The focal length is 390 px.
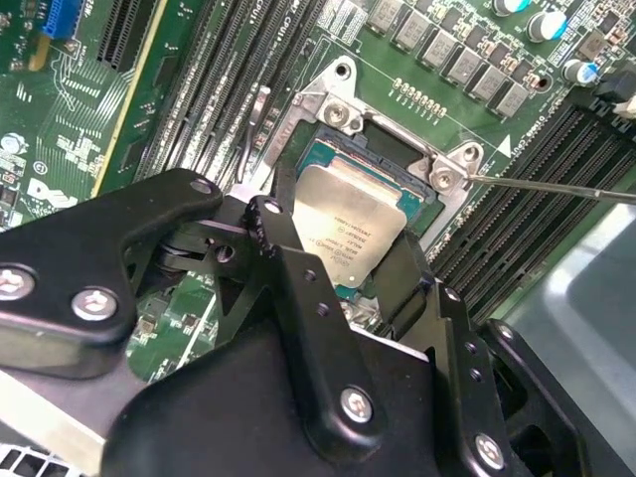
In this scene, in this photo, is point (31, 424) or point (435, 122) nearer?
point (31, 424)

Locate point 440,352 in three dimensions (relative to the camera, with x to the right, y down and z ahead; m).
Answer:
(0.029, 0.027, 0.092)

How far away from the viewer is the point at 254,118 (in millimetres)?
141

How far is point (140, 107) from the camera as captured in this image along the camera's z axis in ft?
0.388

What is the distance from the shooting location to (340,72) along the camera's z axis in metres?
0.136

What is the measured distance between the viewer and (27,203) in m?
0.158

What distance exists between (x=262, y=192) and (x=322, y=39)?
5.9 centimetres

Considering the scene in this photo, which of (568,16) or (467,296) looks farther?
(467,296)

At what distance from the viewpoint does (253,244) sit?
10.3 cm

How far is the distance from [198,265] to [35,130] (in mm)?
98

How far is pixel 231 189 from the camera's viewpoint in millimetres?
150

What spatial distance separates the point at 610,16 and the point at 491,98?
4.3 centimetres

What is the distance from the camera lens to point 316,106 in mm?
139

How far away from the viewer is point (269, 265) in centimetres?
9.0

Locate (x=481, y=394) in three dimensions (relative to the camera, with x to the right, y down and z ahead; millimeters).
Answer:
(34, 33, 81)

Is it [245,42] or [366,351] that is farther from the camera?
[245,42]

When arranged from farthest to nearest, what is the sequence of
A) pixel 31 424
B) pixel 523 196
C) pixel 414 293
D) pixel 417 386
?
pixel 523 196 → pixel 414 293 → pixel 417 386 → pixel 31 424

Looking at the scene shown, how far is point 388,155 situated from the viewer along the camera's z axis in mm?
148

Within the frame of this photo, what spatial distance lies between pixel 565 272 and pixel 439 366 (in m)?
0.111

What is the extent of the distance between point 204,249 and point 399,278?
0.222 ft

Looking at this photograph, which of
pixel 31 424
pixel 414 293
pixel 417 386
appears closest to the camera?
pixel 31 424

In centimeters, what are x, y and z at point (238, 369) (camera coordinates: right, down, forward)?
(-1.3, 2.2, 6.5)

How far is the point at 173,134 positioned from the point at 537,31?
0.127 metres
